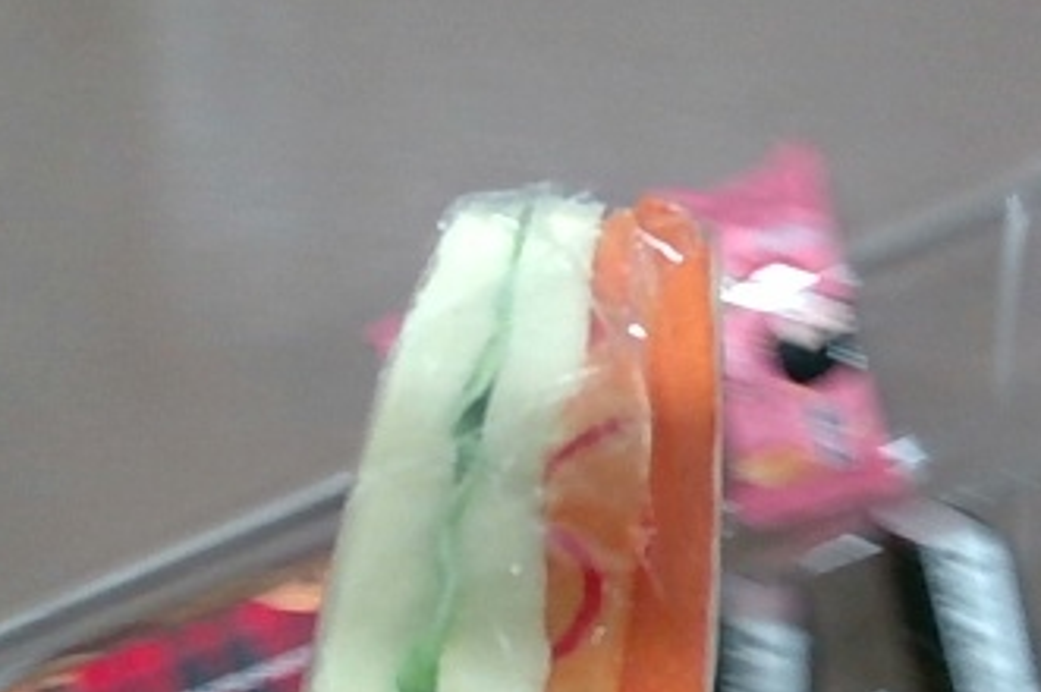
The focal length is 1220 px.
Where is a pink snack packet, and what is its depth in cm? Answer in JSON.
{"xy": [803, 423], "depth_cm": 41.7}
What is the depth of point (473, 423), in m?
0.156
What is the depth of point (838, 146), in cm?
47.1
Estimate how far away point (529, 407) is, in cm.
15.7
